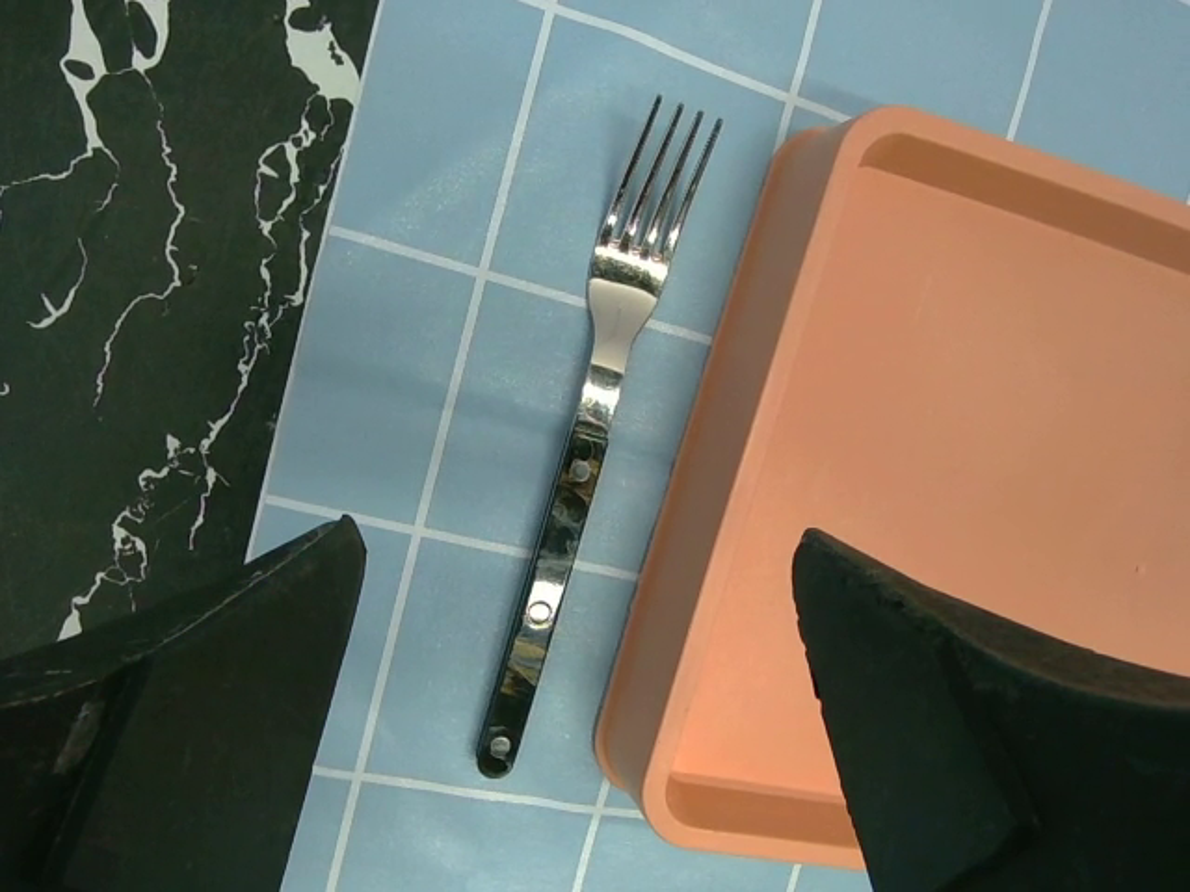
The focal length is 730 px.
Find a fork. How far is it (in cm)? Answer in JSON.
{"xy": [634, 249], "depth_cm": 22.5}
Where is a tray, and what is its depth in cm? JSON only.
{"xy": [949, 380], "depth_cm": 23.9}
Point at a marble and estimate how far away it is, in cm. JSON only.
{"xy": [175, 129], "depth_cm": 20.1}
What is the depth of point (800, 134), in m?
0.23
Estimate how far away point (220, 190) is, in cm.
20.5
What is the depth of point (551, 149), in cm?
22.0
